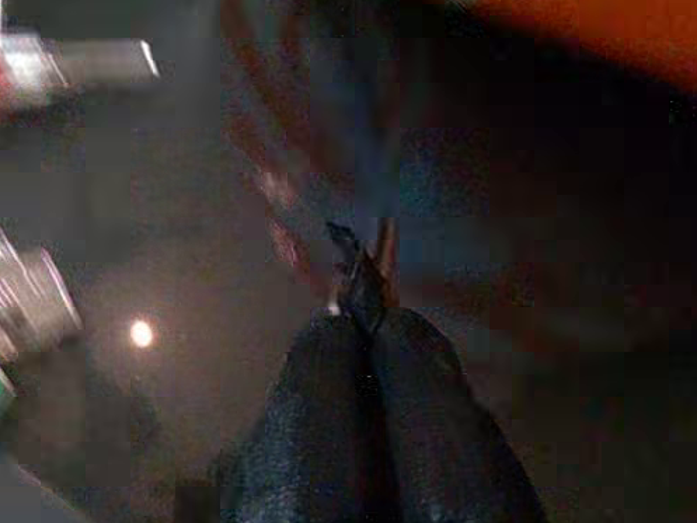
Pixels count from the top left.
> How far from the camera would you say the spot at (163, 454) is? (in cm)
11.6
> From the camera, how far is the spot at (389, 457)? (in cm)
6.5
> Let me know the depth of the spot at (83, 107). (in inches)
5.8
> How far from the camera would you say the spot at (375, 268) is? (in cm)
11.6
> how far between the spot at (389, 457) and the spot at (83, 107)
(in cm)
12.8
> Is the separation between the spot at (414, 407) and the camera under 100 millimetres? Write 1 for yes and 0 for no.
1
